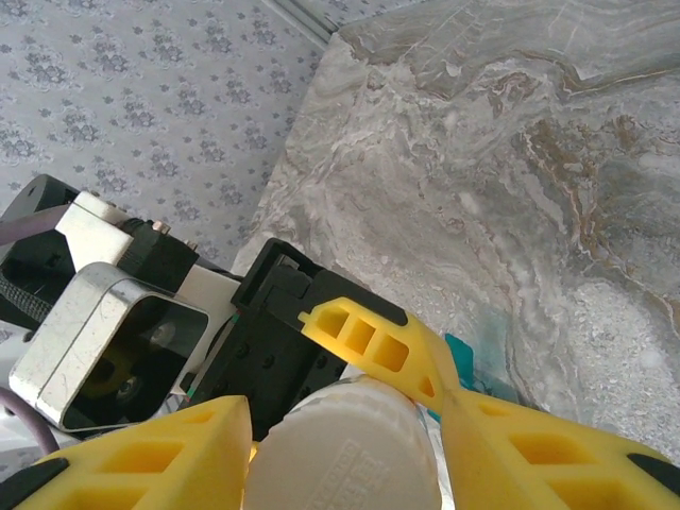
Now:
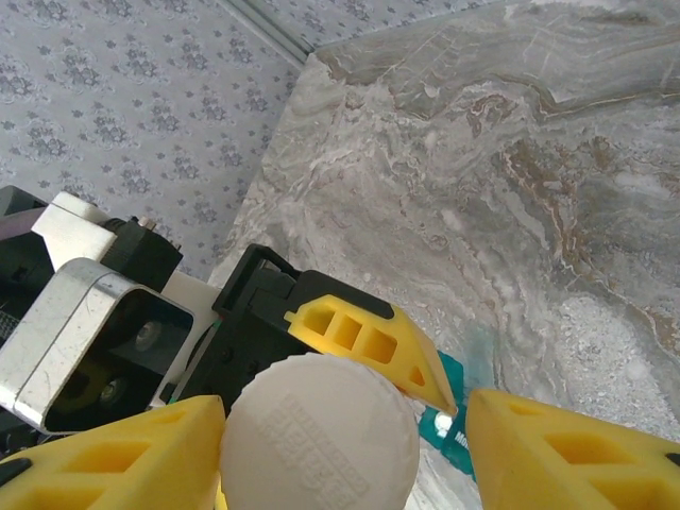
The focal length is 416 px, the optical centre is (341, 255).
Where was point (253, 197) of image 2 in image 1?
[277, 179]
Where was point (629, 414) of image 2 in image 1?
[640, 402]
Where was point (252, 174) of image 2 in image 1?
[276, 157]
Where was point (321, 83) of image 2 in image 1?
[344, 63]
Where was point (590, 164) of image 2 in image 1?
[613, 144]
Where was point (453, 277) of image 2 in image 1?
[468, 261]
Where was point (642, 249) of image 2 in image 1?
[663, 234]
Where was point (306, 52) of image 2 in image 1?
[330, 31]
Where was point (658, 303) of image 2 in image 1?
[677, 290]
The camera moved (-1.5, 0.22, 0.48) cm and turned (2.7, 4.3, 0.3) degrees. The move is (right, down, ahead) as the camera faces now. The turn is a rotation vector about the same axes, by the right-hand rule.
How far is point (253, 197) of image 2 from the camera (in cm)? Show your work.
Same point in image 1: (277, 179)
Lens distortion: small
With the camera's turn undone = (277, 179) rotated by (-2.7, -4.3, -0.3) degrees = (245, 199)
Shift in x = 245 - 253 = -8 px, too small to triangulate
Estimated depth ~ 71.9 cm
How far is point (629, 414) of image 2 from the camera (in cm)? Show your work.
Same point in image 1: (640, 402)
Lens distortion: small
With the camera's turn undone = (640, 402) rotated by (-2.7, -4.3, -0.3) degrees = (600, 415)
Shift in x = 600 - 629 = -29 px
Pixels from centre = 600 - 341 = 259 px
Depth = (focal length * move right - pixels from centre * move ahead) / shift = (416 * (-1.5) - 259 * 0.48) / (-29) = (-624 - 124.32) / (-29) = -748.32 / (-29) = 25.8 cm
